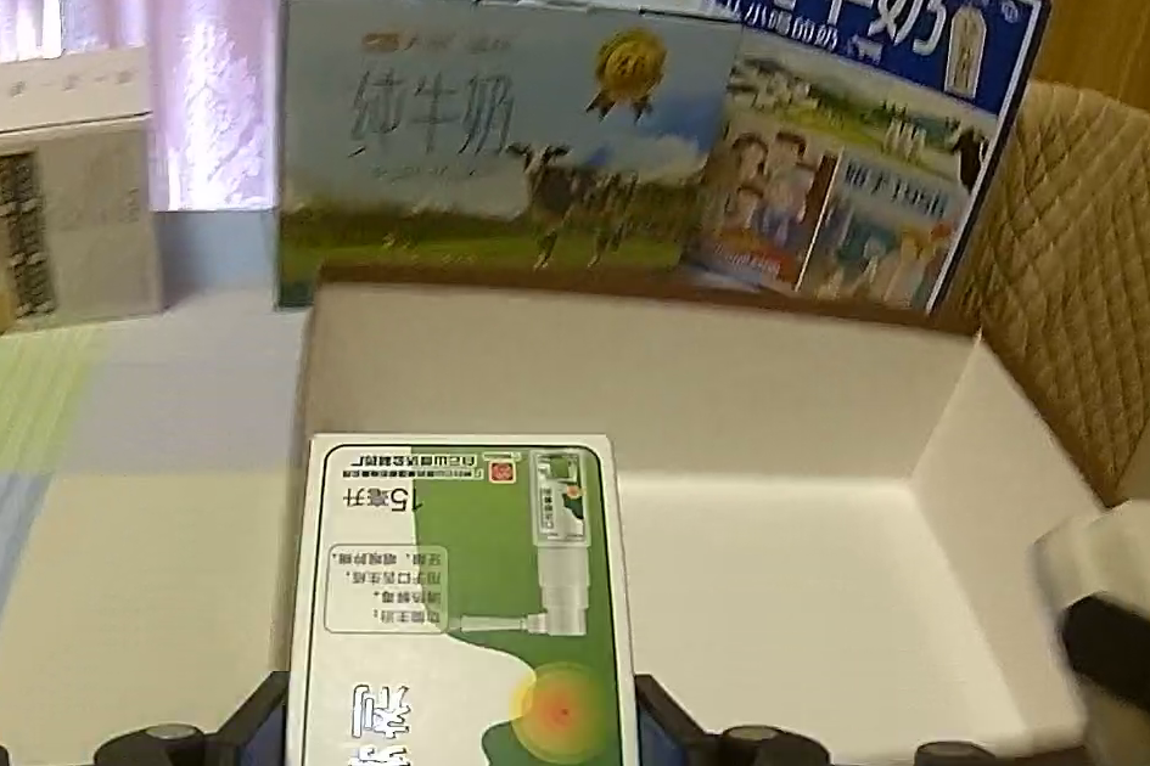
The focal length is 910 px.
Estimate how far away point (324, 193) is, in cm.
50.2
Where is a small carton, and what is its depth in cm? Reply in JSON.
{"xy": [459, 699], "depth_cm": 13.0}
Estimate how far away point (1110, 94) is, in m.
0.645
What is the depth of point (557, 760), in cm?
12.4
